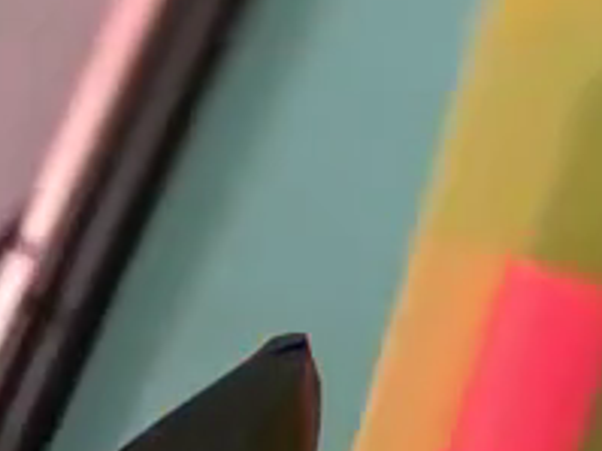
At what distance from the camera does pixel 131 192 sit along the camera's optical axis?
0.953 feet

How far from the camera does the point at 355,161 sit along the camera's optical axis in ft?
0.86

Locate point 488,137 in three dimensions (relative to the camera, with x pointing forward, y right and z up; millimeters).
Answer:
(239, 47, 22)

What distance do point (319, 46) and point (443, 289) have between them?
0.08 meters

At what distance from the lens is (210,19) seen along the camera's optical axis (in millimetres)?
279

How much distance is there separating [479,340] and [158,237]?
4.12 inches

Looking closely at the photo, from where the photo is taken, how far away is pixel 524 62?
0.24 meters

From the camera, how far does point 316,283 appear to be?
26.7cm

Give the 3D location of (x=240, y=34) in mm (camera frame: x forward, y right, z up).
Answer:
(279, -16, 54)

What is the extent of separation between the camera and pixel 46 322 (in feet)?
0.99

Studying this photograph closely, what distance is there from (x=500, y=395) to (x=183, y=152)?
12.2 centimetres

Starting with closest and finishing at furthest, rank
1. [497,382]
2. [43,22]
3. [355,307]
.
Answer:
[497,382] < [355,307] < [43,22]

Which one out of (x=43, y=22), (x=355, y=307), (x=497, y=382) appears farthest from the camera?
(x=43, y=22)

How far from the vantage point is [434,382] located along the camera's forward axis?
0.23m

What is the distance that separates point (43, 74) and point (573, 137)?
1.26 m

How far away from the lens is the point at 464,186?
23.5 centimetres

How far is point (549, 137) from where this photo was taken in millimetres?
235

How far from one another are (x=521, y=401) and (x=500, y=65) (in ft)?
0.28

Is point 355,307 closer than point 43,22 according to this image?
Yes

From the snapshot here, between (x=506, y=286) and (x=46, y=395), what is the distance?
0.15 m

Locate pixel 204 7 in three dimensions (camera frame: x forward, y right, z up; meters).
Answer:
(0.278, -0.026, 0.061)

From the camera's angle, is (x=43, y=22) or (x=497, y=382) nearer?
(x=497, y=382)
